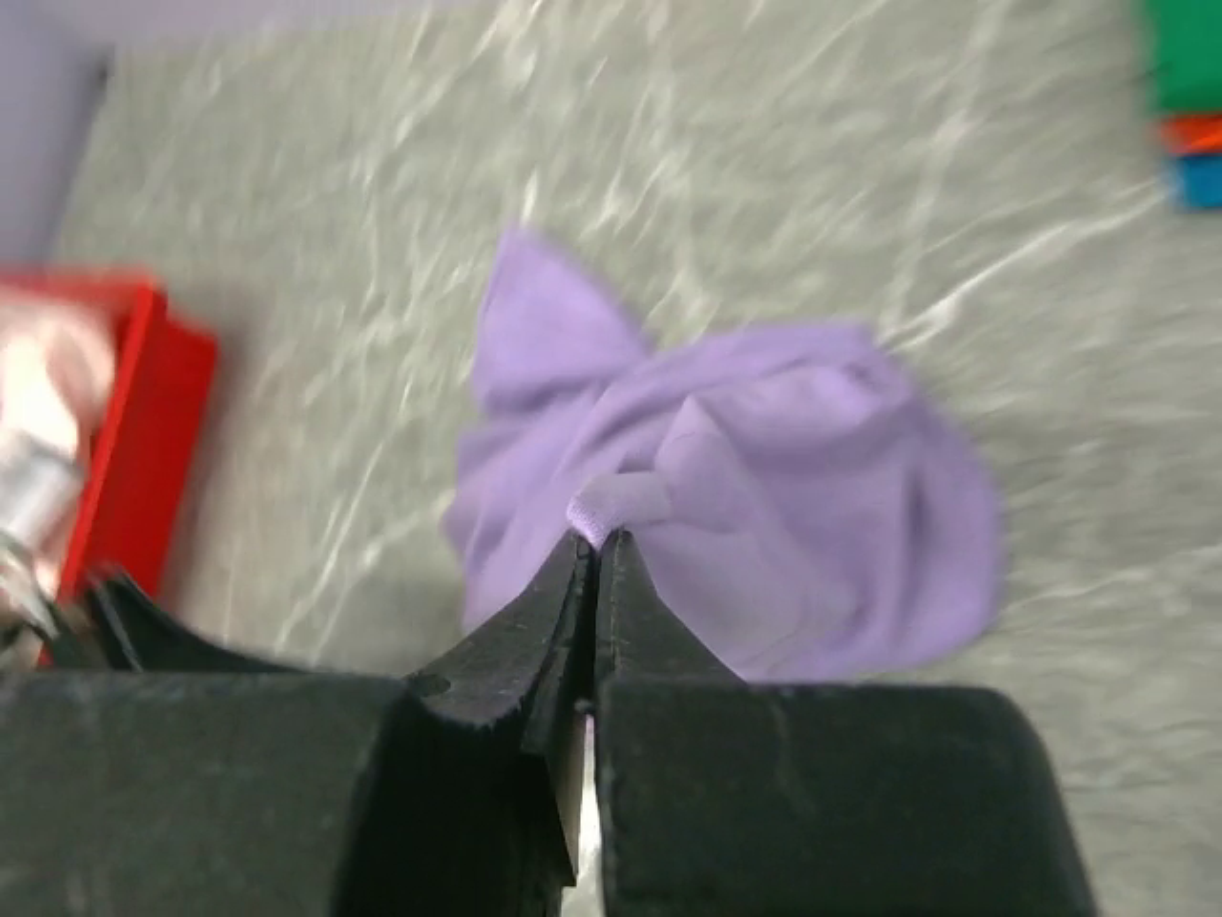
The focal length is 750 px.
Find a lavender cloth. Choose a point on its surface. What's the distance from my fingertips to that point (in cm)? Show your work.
Where the fingertips would meet: pixel (599, 548), depth ~ 14.9 cm
Lavender cloth: pixel (812, 516), depth ~ 39.6 cm
Ahead = object depth - fingertip depth = 39.6 - 14.9 = 24.7 cm
Right of the fingertips ~ 10.3 cm
Down from the fingertips ~ 1.4 cm
Distance = sqrt(ahead**2 + right**2 + down**2) = sqrt(24.7**2 + 10.3**2 + 1.4**2) = 26.8 cm
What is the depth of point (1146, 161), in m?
0.41
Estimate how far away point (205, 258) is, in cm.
60.3
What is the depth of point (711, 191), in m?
0.48
